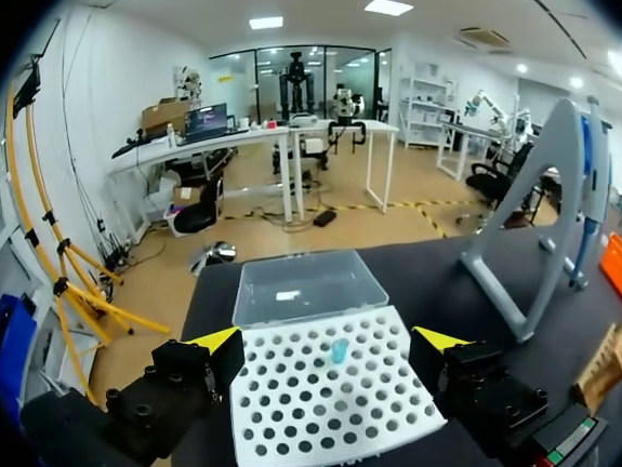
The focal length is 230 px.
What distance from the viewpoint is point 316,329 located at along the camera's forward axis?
0.15m

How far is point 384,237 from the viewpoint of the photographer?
1.64m

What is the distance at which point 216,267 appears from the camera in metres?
0.32

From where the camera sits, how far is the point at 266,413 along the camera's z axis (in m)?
0.10

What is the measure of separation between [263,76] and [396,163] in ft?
12.47

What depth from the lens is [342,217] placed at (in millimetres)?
1890

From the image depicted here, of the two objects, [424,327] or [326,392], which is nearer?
[326,392]

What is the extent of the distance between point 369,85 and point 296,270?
5973 millimetres

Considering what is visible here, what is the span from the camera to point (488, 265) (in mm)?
285

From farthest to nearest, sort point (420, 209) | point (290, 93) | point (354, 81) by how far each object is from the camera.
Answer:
point (354, 81) → point (290, 93) → point (420, 209)

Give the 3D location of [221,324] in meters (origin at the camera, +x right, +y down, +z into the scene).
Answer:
(-0.104, 0.102, 0.233)

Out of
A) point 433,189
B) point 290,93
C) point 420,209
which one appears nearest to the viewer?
point 420,209

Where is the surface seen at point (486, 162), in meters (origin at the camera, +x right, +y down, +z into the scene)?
(3.301, -1.427, 3.301)

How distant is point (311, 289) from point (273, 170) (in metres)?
2.88

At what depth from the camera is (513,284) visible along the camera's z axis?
0.799 feet

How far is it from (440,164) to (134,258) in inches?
155.89

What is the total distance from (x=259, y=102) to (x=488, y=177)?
5.06m

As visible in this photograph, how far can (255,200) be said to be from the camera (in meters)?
2.22

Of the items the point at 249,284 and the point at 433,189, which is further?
the point at 433,189

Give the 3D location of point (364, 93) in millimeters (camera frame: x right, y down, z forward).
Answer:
(1244, -3496, 4824)

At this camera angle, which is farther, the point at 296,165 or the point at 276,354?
the point at 296,165

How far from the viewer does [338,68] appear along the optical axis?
14.538ft

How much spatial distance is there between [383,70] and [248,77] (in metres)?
3.22
